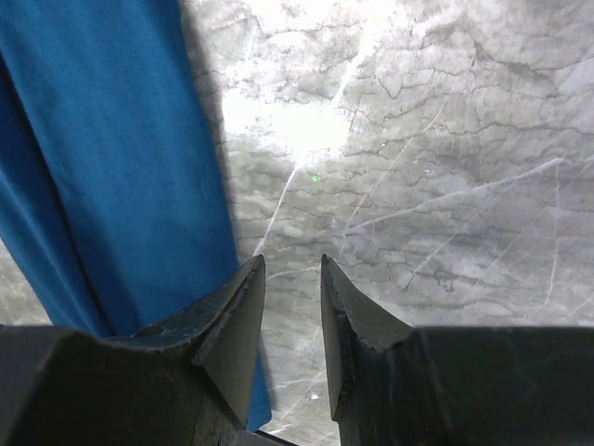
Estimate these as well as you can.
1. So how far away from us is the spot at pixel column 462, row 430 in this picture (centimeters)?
2.8 centimeters
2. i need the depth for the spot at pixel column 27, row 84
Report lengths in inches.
7.5 inches
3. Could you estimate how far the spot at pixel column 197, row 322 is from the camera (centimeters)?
8.3 centimeters
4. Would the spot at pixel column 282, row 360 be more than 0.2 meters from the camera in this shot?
Yes
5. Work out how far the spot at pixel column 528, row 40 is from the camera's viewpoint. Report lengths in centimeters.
11.9 centimeters
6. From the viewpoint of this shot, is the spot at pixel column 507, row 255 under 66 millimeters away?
No
